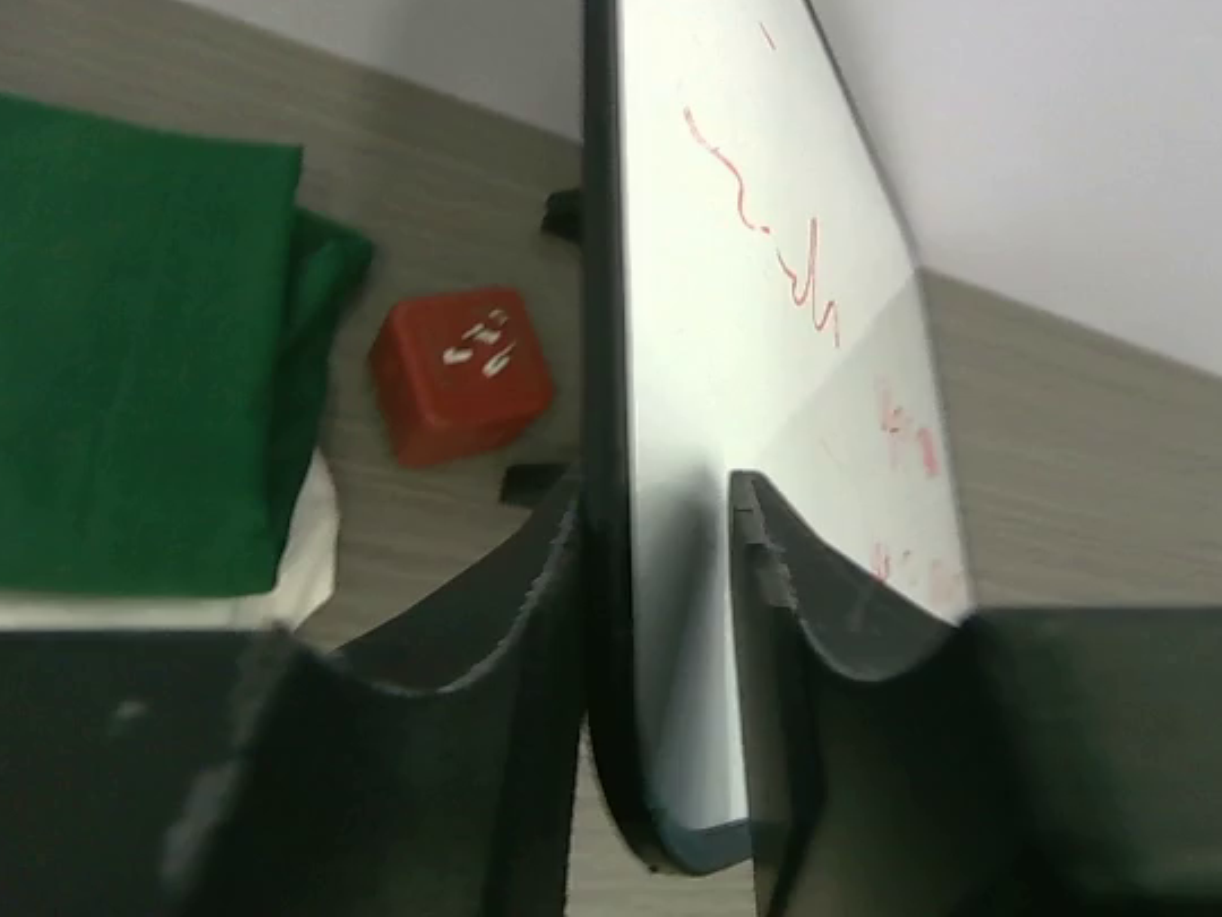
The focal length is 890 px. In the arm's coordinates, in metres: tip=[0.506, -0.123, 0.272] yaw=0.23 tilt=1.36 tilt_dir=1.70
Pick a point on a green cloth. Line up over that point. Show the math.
Green cloth: at (157, 295)
Going straight down, the gripper lands at: (670, 487)
Gap right in the picture: about -0.115 m
Gap up in the picture: about 0.119 m
Picture right, in the arm's axes = (cos(yaw), sin(yaw)) = (cos(0.23), sin(0.23)) = (0.974, 0.228)
Picture up, in the arm's axes = (-sin(yaw), cos(yaw)) = (-0.228, 0.974)
Move = gap right * picture right + gap up * picture up = -0.115 * (0.974, 0.228) + 0.119 * (-0.228, 0.974) = (-0.139, 0.090) m
Goal = tip + move = (0.506, -0.123) + (-0.139, 0.090) = (0.367, -0.033) m
Distance to move = sqrt((-0.139)^2 + 0.090^2) = 0.166 m
Lined up before moving (within 0.02 m)? 0.166 >= 0.02, so no
